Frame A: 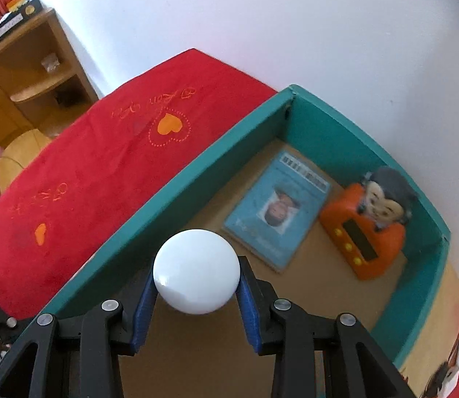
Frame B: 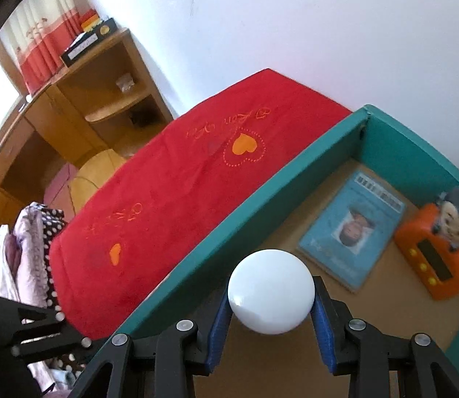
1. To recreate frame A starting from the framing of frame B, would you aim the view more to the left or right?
right
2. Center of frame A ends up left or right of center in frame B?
right
